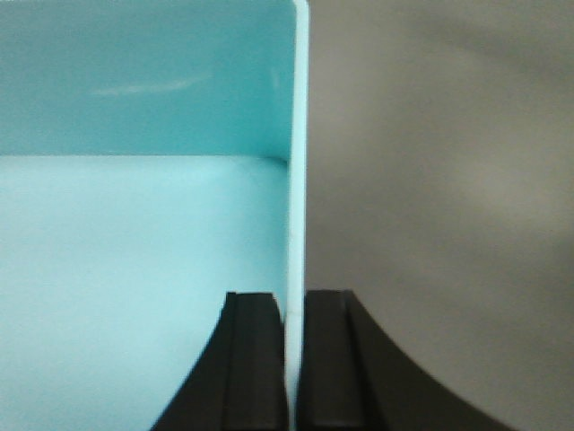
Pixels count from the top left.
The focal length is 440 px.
### What distance is the point at (39, 330) from the camera at? Round it. Tell me briefly.
Approximately 22 cm.

### For the log: distance between the point at (64, 240) and the point at (232, 21)? Round it. Tell me briefly.
Around 14 cm, point to point.

### What depth does the camera see the point at (152, 157) at? Round it. Tell me briefly.
Roughly 25 cm.

### Does the point at (162, 14) lie farther from the camera than the point at (251, 416)?
Yes

### What is the distance between the camera and the point at (30, 184)? Round it. Tell me briefly.
Maybe 24 cm.

